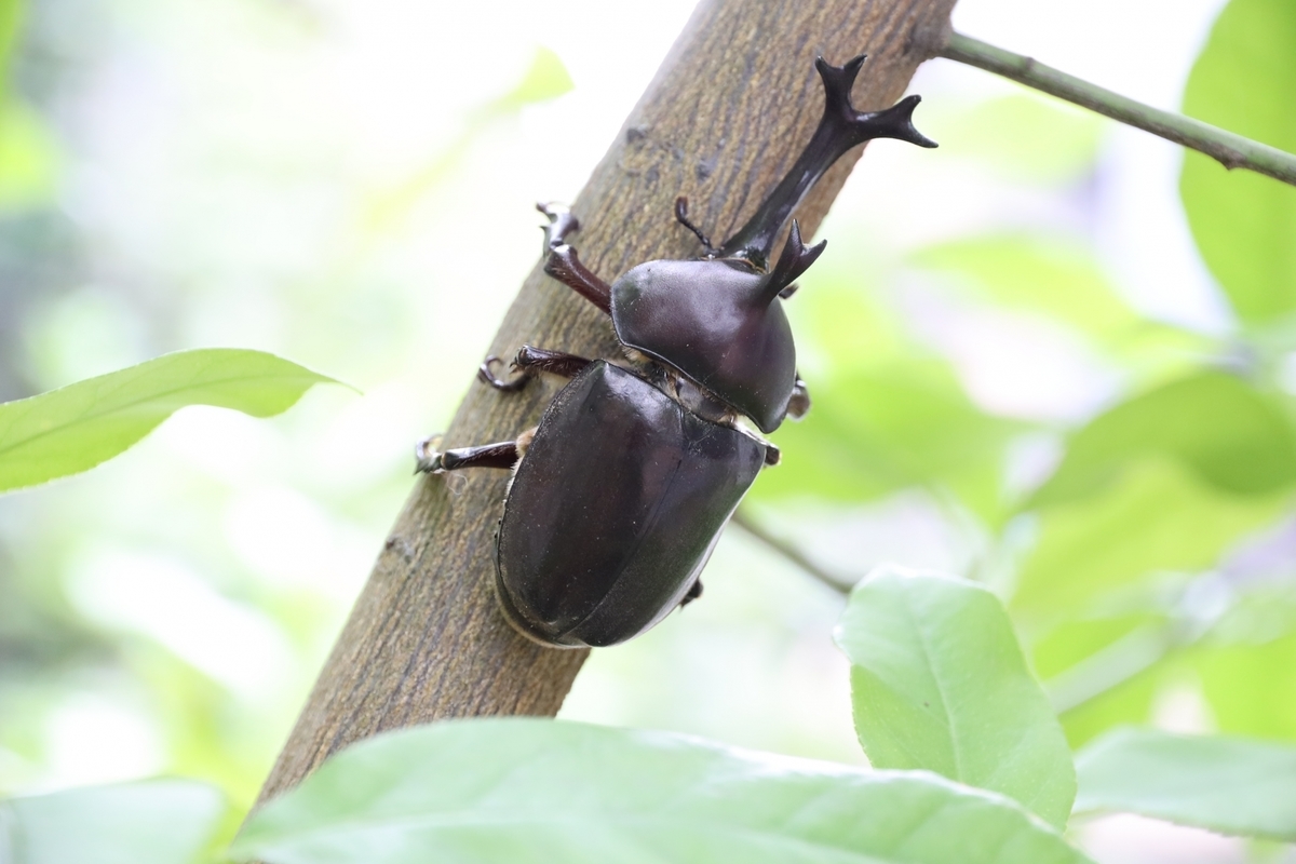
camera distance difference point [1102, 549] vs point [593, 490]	2 in
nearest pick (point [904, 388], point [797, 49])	point [797, 49]
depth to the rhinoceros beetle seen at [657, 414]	6 in
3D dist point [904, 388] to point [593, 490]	2 in
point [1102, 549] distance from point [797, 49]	4 in
